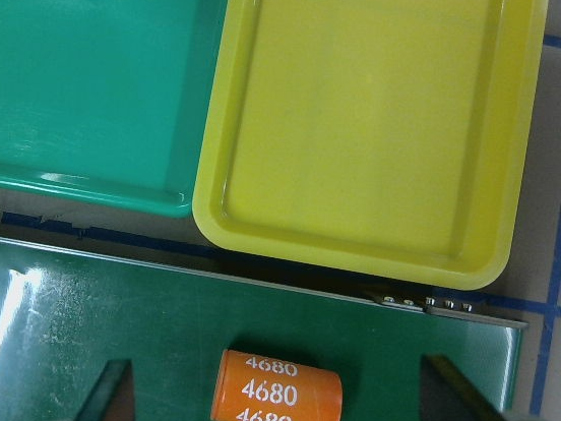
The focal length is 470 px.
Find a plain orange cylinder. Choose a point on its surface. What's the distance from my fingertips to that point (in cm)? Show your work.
Where the fingertips would meet: pixel (272, 367), depth ≈ 16.0 cm
Plain orange cylinder: pixel (266, 395), depth ≈ 31.2 cm
Ahead = object depth - fingertip depth = 31.2 - 16.0 = 15.2 cm
Right of the fingertips ≈ 0.7 cm
Down from the fingertips ≈ 7.3 cm
Distance = √(ahead² + right² + down²) = √(15.2² + 0.7² + 7.3²) = 16.9 cm
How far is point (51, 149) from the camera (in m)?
0.403
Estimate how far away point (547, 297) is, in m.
0.411
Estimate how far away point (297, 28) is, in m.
0.409
